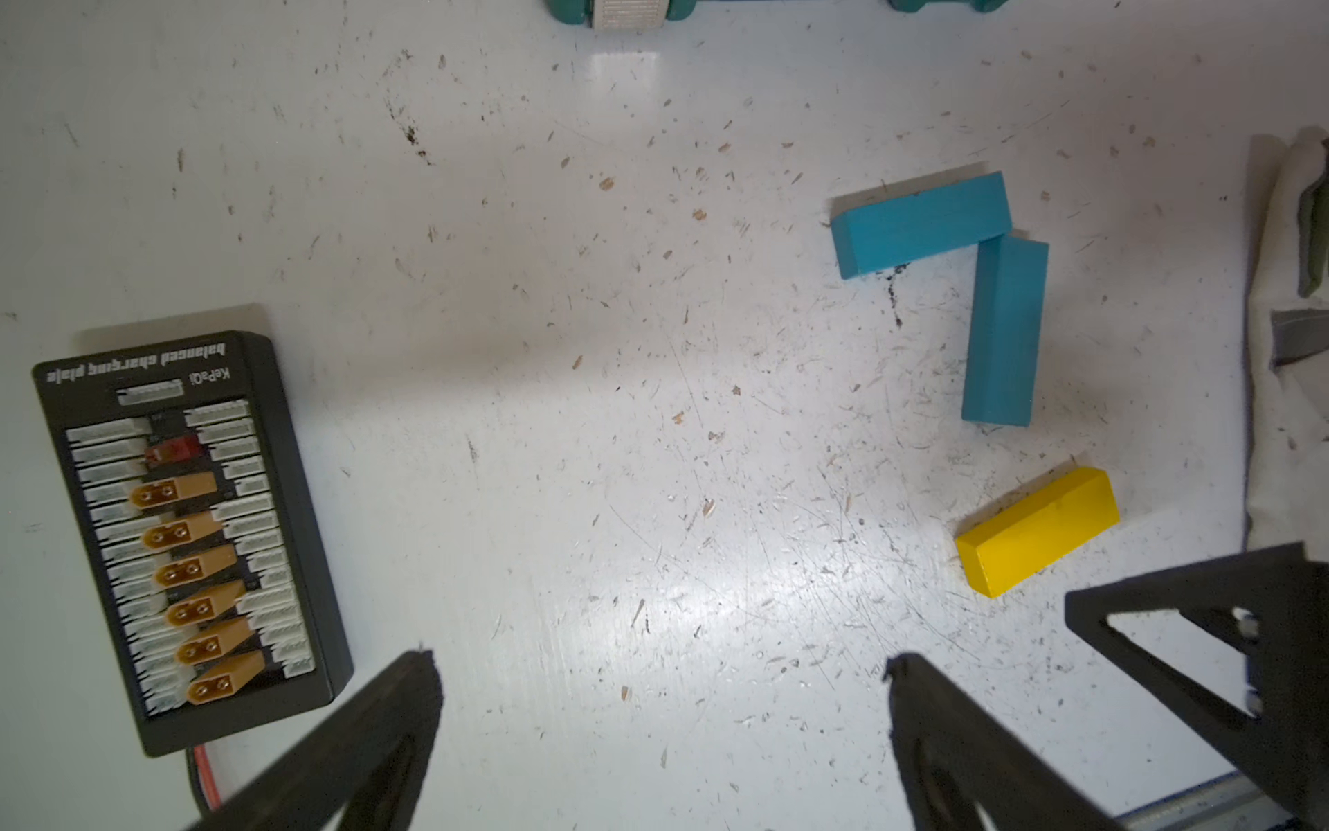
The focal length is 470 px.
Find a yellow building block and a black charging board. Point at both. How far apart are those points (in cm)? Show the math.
Yellow building block: at (1034, 530), depth ≈ 25.2 cm
Black charging board: at (180, 533), depth ≈ 16.9 cm
Gap across the image ≈ 37.9 cm
Depth gap = 25.2 - 16.9 = 8.3 cm
Total distance = sqrt(gap across the image^2 + depth gap^2) = sqrt(37.9^2 + 8.3^2) = 38.8 cm
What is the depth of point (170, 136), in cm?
18.5
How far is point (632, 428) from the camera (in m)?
0.223
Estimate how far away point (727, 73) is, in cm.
22.3
